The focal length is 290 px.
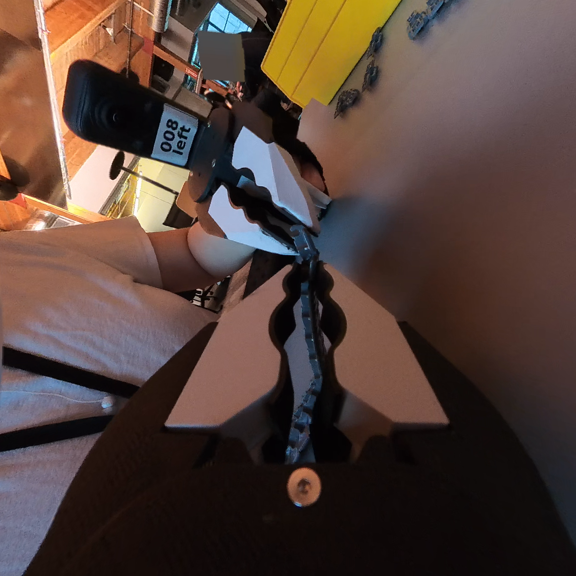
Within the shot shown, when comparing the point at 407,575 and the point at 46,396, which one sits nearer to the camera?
the point at 407,575

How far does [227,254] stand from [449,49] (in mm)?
331

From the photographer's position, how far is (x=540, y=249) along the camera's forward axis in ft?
0.31

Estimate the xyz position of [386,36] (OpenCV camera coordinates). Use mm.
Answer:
(109, -273, 304)

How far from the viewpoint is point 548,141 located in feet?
0.34

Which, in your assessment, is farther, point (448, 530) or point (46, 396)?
point (46, 396)

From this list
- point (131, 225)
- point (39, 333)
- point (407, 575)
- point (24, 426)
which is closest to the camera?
point (407, 575)

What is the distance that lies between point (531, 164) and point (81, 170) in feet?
21.22

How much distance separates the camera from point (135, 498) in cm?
5.1

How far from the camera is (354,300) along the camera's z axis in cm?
10.1

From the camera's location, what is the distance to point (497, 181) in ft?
0.39

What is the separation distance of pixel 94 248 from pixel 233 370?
405mm

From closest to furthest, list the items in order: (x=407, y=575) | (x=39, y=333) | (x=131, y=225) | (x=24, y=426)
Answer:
(x=407, y=575) → (x=24, y=426) → (x=39, y=333) → (x=131, y=225)

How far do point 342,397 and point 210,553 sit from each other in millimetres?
38

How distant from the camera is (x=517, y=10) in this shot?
144 millimetres

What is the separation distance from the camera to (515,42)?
5.39 inches

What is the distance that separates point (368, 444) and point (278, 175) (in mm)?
138

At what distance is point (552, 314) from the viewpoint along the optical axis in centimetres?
8.5

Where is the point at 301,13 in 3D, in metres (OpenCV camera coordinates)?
(0.017, -0.304, 0.317)

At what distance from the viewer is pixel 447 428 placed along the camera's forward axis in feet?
0.20

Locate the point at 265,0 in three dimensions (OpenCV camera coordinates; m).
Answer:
(-0.196, -2.819, 2.841)

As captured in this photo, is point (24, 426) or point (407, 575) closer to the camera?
point (407, 575)

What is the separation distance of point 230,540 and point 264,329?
5.3 centimetres
